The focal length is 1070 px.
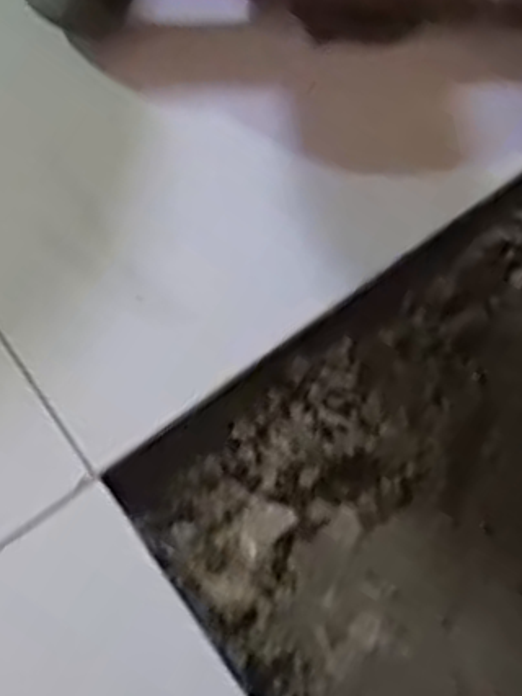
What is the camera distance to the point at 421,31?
54.2cm

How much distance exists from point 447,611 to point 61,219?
27.3 cm

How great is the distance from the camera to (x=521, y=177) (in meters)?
0.559

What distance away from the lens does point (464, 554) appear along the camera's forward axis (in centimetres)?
55.2

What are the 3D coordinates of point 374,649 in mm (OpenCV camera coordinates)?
(54, 145, 544)

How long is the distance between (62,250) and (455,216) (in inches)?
8.04

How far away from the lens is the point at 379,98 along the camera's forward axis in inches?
21.56

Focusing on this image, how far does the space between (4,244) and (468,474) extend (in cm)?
26.4

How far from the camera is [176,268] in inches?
21.53

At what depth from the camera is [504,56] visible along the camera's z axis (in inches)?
21.53

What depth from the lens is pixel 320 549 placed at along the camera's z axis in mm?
551

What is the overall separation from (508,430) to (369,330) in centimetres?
8.8

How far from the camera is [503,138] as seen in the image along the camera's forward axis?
555 millimetres

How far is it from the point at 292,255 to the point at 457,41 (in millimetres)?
139

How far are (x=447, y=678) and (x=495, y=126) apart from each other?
275 millimetres

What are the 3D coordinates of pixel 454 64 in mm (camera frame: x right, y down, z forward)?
(100, -147, 546)

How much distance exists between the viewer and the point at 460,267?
563 millimetres

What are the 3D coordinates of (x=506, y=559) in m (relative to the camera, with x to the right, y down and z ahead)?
(0.121, 0.103, 0.555)
